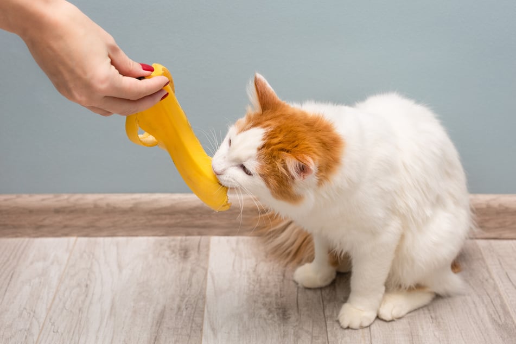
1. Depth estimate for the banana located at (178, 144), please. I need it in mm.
902 mm
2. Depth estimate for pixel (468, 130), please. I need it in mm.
1091 mm
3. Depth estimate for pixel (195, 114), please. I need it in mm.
1092 mm
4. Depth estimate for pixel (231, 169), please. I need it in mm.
874 mm
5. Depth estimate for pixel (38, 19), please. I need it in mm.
755 mm
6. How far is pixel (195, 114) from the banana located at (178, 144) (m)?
0.195 m
